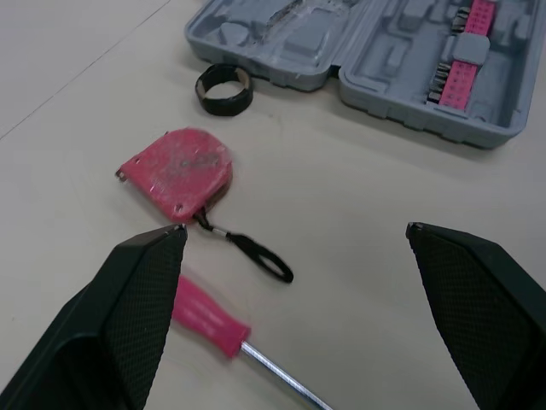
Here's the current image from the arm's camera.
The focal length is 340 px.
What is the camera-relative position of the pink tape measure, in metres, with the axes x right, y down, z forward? (-0.055, -0.020, 0.206)
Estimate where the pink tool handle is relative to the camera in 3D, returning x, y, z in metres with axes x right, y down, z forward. (-0.037, 0.052, 0.162)
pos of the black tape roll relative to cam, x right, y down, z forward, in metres (-0.043, -0.104, 0.264)
